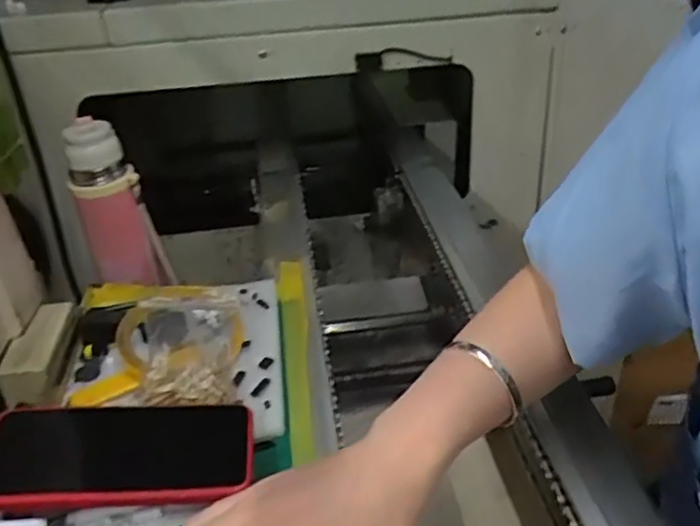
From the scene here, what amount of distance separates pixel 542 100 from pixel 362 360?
42.5 cm

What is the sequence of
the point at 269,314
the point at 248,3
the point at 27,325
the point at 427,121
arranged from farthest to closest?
the point at 427,121 → the point at 248,3 → the point at 27,325 → the point at 269,314

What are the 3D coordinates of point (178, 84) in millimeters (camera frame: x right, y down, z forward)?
(-197, -204, 769)

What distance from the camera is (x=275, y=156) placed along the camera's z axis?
119.0 centimetres

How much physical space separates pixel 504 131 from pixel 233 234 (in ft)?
1.247

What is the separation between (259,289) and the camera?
23.44 inches

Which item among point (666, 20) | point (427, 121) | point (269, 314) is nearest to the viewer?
point (269, 314)

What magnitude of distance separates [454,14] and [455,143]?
0.984ft

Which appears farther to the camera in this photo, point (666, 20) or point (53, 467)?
point (666, 20)

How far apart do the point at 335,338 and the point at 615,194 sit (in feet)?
1.357

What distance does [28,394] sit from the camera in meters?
0.617

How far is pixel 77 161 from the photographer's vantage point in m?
0.628

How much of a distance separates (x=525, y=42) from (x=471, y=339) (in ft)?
1.762

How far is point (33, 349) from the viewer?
0.628m

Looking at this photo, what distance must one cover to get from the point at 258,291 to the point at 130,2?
1.160 feet

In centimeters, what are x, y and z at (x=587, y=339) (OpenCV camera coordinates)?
(13.0, 4.2, 36.8)

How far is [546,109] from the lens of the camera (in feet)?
2.889

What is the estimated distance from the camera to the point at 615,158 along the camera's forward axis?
323 millimetres

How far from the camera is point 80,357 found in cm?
52.3

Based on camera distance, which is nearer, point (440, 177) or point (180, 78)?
point (180, 78)

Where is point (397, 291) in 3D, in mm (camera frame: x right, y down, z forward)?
(58, 35, 827)

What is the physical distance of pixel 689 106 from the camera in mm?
267

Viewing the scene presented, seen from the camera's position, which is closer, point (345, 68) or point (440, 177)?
point (345, 68)
